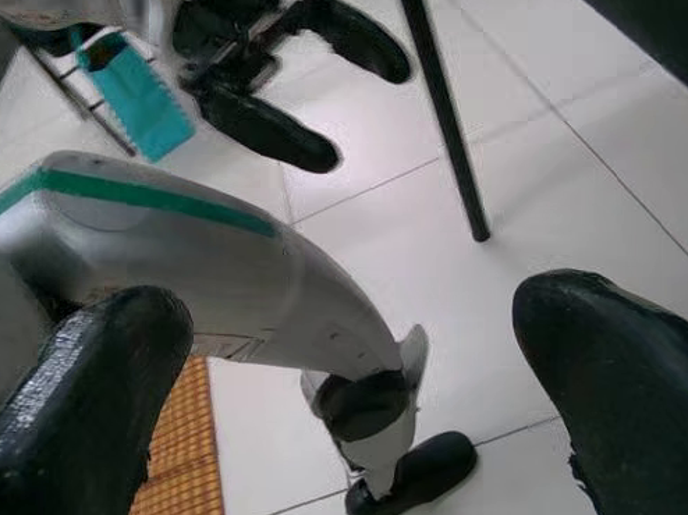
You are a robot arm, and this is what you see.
camera range to the orange mat at column 173, row 507 (centimetres): 88.6
the spot at column 286, row 130 camera depth (centimetres): 27.1
depth reading for the spot at column 112, row 235 (centimetres): 23.6
sensor-to-spot at column 191, row 227 distance (centimetres): 26.3
further back: the spot at column 123, row 511 or the spot at column 560, row 105: spot at column 560, row 105
the spot at column 133, row 365/the spot at column 488, row 235 closer to camera: spot at column 133, row 365
